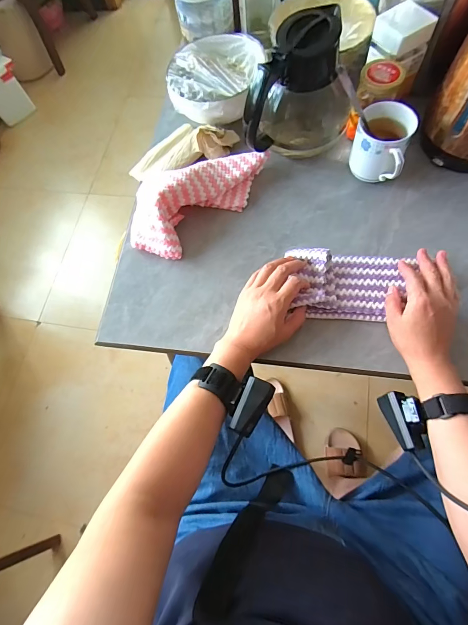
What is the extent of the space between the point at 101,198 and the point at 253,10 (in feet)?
3.35

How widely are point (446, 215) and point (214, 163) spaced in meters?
0.38

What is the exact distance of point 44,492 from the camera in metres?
1.03

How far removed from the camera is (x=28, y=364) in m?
1.16

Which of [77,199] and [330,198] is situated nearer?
[330,198]

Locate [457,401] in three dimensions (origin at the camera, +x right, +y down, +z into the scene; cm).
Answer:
(25.0, 9.9, 36.9)

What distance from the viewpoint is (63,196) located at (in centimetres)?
141.2

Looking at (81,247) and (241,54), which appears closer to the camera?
(241,54)

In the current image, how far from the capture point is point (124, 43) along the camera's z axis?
1.75m

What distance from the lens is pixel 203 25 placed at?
2.005 ft

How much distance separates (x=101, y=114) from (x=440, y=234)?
5.490 feet

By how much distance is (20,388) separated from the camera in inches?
44.17

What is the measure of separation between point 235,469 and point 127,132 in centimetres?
157.3

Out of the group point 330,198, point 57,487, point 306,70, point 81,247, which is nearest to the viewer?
point 306,70

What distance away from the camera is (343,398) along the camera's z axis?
39.44 inches

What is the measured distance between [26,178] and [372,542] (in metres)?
1.75

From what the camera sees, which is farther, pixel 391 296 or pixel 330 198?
pixel 330 198

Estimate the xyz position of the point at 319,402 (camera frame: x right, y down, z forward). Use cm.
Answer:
(26.6, 27.8, 101.9)

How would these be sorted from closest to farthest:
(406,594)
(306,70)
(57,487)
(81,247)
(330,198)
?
(406,594)
(306,70)
(330,198)
(57,487)
(81,247)

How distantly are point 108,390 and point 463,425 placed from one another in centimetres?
100.9

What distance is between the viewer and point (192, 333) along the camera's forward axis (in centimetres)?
49.5

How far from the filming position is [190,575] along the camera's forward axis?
353 millimetres

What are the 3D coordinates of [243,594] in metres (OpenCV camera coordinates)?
(0.009, 0.280, 0.326)
